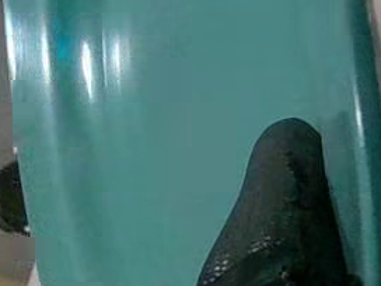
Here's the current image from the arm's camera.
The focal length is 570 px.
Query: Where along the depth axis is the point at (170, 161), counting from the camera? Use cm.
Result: Approximately 17.6 centimetres.
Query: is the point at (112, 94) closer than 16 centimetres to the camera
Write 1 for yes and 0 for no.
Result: 0
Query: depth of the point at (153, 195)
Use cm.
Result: That's 19.2 centimetres.
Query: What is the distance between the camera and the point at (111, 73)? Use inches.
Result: It's 8.3 inches away.
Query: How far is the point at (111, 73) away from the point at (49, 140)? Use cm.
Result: I get 4.0 centimetres.
